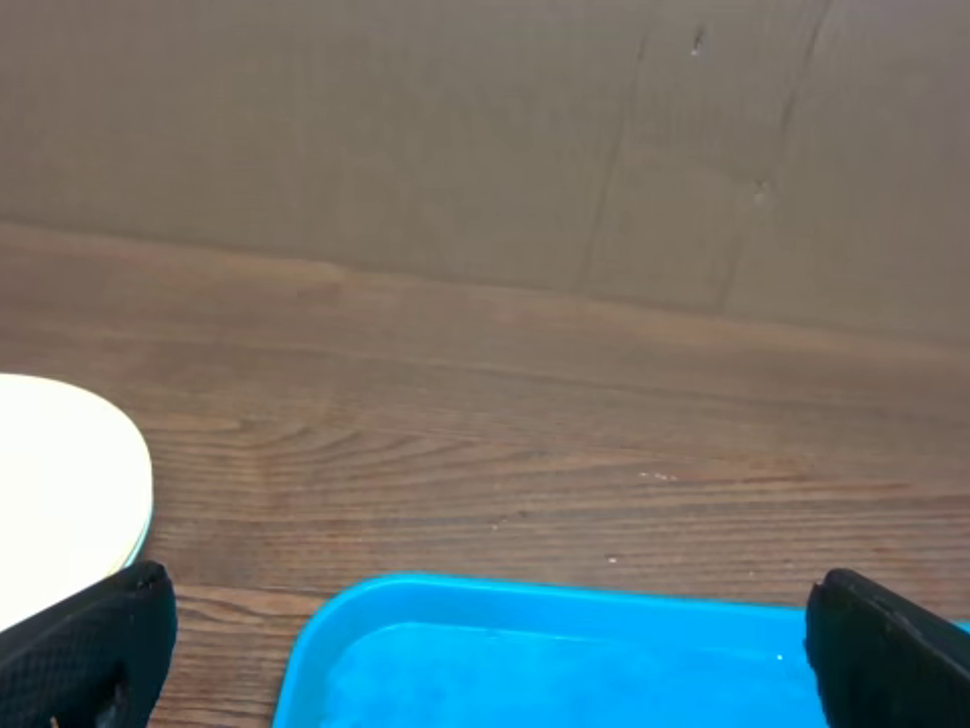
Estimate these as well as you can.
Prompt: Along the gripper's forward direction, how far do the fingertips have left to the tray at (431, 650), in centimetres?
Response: The tray at (431, 650): 12.3 centimeters.

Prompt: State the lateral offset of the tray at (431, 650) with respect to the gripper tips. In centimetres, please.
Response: From here, 2.5 centimeters to the left.

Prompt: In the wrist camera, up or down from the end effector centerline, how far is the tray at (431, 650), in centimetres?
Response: Move 15.5 centimeters down.

